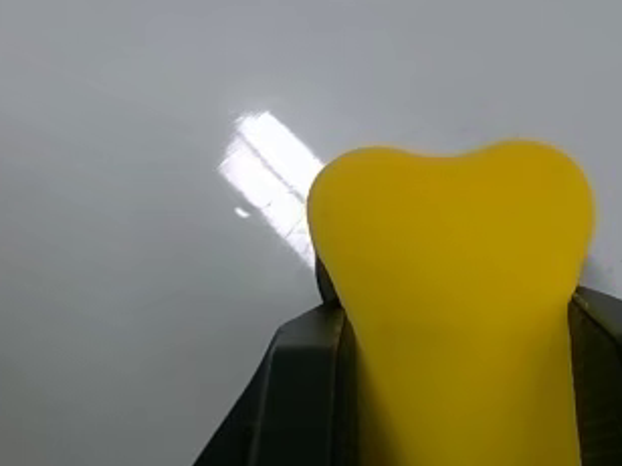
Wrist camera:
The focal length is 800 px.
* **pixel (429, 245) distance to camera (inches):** 4
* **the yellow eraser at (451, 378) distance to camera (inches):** 3
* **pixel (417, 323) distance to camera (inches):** 4
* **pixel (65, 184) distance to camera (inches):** 5
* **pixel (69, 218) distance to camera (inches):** 5
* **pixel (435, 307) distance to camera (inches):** 4
